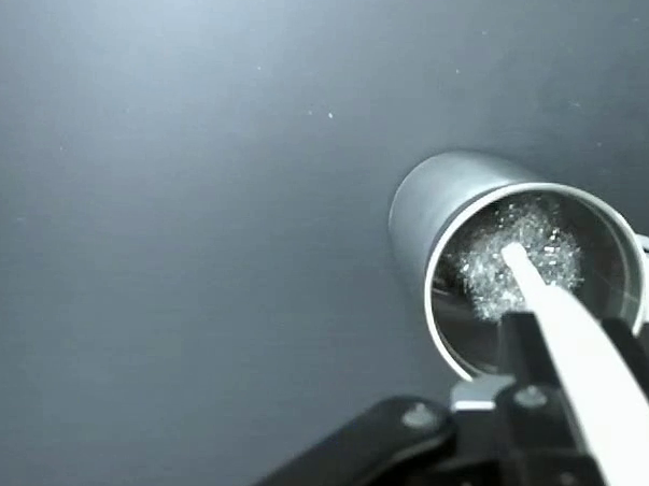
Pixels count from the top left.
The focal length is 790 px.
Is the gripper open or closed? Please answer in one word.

Closed

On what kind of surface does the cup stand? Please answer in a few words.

A plain, dark grey surface

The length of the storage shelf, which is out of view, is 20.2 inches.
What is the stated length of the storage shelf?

The stated length of the storage shelf is 20.2 inches.

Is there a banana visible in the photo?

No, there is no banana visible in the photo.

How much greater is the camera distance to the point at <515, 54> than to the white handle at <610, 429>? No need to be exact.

Approx. 38 cm.

